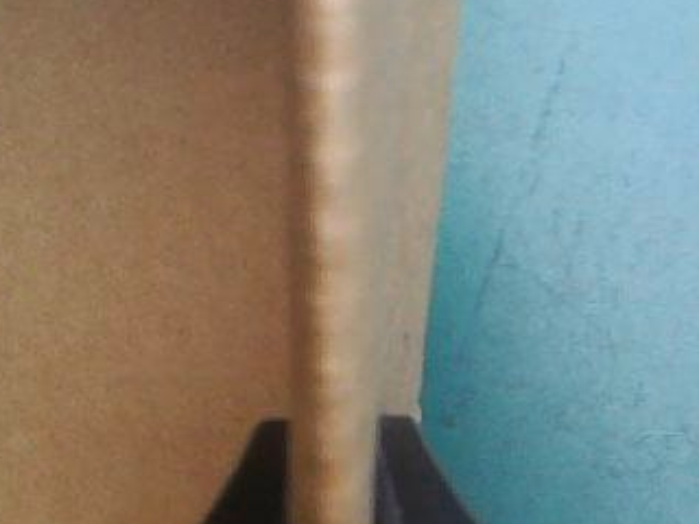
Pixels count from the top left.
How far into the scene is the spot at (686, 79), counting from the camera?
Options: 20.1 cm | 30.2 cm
30.2 cm
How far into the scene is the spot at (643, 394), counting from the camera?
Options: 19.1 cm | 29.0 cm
29.0 cm
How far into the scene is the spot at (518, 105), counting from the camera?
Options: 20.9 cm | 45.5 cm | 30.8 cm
30.8 cm
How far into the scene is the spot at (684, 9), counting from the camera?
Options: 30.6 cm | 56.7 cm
30.6 cm
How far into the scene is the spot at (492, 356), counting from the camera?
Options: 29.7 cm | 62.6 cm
29.7 cm
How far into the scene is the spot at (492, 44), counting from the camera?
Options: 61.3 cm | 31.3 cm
31.3 cm
